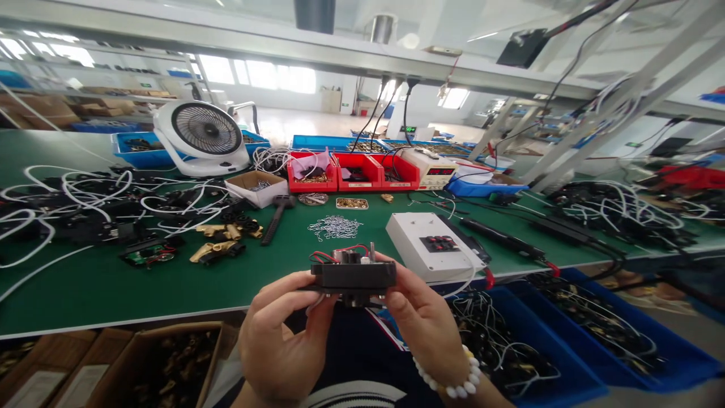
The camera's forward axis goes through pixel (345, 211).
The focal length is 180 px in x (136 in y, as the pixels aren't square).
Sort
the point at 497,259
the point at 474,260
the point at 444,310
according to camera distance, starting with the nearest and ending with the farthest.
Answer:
1. the point at 444,310
2. the point at 474,260
3. the point at 497,259

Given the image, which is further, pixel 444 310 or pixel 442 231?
pixel 442 231

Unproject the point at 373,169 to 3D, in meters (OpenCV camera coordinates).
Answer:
(0.105, -0.209, 0.675)

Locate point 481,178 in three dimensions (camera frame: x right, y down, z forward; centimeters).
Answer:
(51.8, -16.3, 67.9)

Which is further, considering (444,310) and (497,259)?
(497,259)

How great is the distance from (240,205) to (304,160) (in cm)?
31.8

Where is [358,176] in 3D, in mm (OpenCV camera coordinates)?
(55, -184, 729)

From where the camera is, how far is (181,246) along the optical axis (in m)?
0.363

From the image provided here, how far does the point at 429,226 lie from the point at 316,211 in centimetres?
31.6

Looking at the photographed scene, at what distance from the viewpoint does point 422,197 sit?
688 millimetres

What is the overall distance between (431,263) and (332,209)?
0.335m

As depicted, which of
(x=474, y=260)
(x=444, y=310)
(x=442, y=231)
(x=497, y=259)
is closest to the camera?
(x=444, y=310)

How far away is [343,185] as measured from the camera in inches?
24.64

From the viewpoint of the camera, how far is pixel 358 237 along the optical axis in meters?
0.458

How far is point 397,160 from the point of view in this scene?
77.9 centimetres

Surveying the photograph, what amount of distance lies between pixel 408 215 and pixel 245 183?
0.529 metres

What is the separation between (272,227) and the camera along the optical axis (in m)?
0.441

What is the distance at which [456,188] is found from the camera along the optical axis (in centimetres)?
71.9

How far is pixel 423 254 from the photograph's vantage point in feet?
1.135

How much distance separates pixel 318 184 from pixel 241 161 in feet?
1.312

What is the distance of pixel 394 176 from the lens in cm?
78.3

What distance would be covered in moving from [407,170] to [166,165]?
2.958ft
